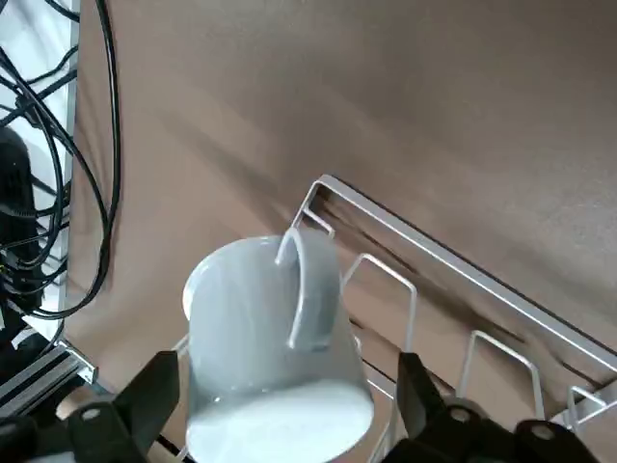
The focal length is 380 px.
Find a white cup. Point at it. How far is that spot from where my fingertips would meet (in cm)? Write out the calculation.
Where the fingertips would meet: pixel (290, 358), depth: about 15.6 cm
White cup: pixel (275, 352), depth: about 11.5 cm
Ahead = object depth - fingertip depth = 11.5 - 15.6 = -4.1 cm
Right of the fingertips: about -0.2 cm
Down from the fingertips: about -1.5 cm
Total distance = sqrt(ahead^2 + right^2 + down^2) = sqrt((-4.1)^2 + (-0.2)^2 + (-1.5)^2) = 4.4 cm
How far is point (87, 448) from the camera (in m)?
0.079
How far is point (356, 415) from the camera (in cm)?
12.1
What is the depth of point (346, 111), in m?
0.223
